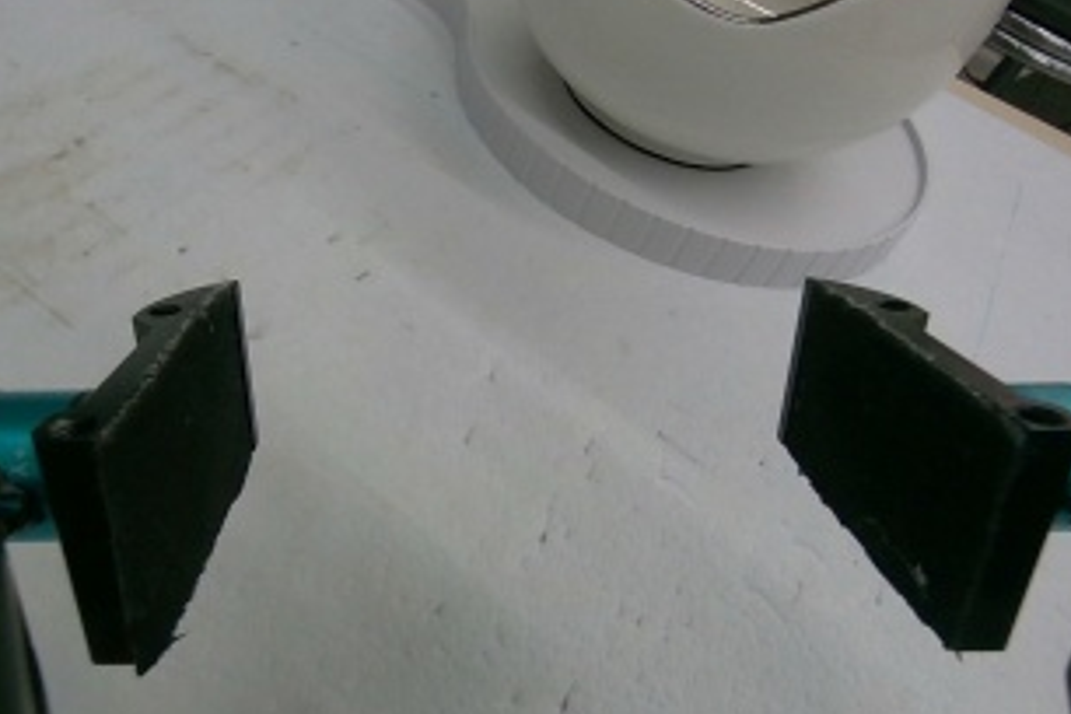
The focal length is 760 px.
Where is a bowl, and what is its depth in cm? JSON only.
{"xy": [743, 57], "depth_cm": 17.9}
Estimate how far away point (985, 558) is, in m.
0.07
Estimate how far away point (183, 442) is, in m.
0.09
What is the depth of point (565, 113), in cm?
23.4
